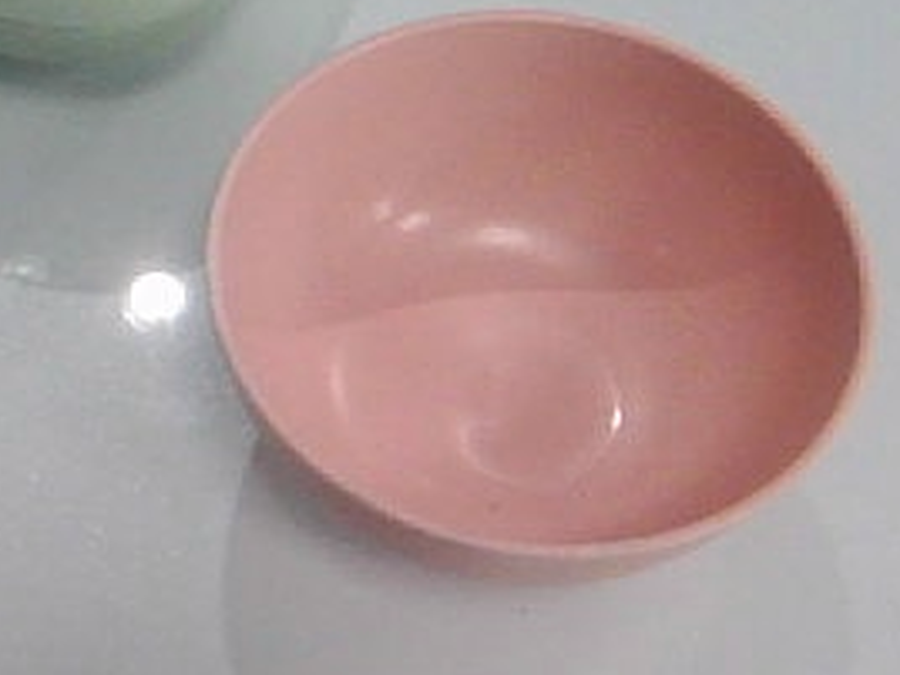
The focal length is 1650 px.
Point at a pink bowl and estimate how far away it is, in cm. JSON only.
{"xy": [545, 277], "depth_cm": 38.8}
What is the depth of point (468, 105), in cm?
38.0
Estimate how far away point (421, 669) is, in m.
0.354
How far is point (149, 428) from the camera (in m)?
0.382
